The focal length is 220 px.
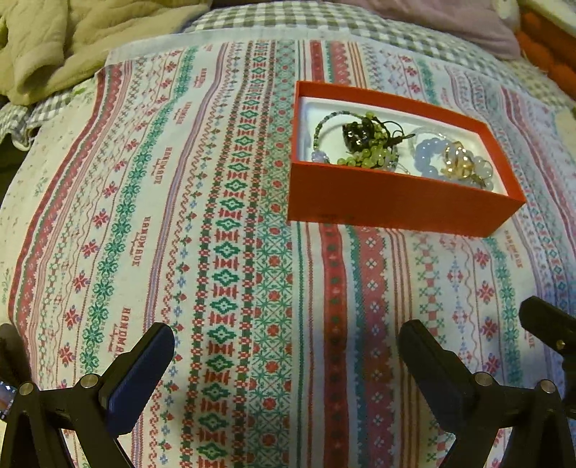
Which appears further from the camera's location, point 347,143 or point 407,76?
point 407,76

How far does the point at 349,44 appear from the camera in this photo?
10.46 inches

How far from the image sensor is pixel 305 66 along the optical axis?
257mm

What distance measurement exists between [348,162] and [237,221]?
8.3 cm

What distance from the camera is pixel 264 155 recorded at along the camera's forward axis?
0.647 feet

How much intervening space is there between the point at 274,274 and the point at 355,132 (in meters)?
0.11

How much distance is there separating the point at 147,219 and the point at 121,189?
4.8 cm

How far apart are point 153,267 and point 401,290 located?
169 mm

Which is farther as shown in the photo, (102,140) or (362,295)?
(102,140)

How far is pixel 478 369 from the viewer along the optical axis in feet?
0.41

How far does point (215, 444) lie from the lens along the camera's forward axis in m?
0.11

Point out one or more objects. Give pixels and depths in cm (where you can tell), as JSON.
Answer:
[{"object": "pale blue bead bracelet", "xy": [428, 154]}, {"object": "red box", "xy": [389, 207], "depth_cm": 15.2}]

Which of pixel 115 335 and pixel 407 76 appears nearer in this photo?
pixel 115 335

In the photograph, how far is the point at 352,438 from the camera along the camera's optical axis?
0.11 metres

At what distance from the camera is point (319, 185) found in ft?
0.46

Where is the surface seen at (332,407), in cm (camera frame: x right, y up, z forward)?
(2.6, -9.6, 12.1)

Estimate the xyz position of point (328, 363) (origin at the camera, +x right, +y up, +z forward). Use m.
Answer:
(0.023, -0.072, 0.134)

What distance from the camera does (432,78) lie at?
260mm
